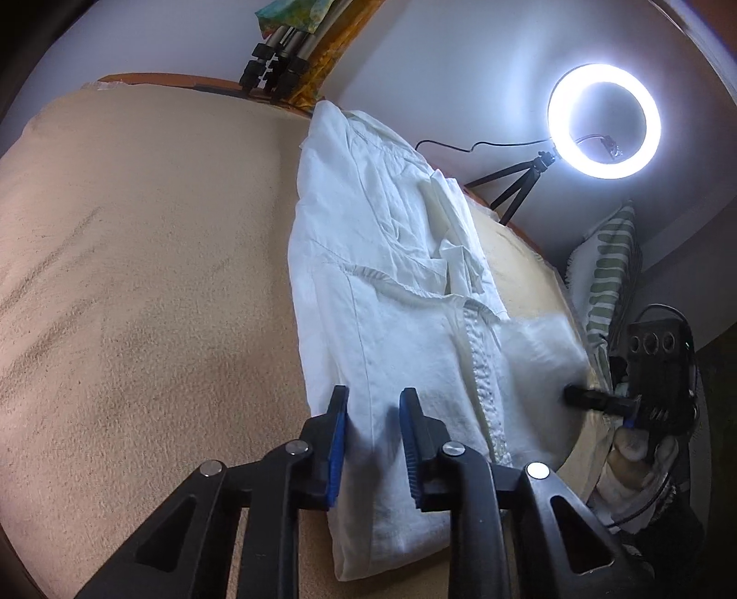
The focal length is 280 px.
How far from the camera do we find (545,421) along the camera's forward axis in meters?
0.192

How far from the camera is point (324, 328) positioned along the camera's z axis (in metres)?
0.140

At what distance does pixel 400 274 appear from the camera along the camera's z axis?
197 millimetres

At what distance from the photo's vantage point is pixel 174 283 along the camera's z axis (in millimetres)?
119

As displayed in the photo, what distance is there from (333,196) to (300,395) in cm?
14.6

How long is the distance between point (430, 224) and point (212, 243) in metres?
0.221

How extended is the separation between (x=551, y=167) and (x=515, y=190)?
0.130 m

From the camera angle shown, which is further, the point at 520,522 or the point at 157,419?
the point at 157,419

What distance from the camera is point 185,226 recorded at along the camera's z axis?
13.5cm

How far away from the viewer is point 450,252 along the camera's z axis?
24.0cm

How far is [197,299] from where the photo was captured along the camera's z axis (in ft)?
0.406

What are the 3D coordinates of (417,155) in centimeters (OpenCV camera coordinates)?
(6.7, -23.5, 36.7)

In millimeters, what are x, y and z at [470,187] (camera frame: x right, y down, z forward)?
(214, -273, 537)

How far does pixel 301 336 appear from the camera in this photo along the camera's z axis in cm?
14.6

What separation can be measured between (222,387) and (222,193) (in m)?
0.131

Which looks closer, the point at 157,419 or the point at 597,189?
the point at 157,419

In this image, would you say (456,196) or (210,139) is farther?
(456,196)
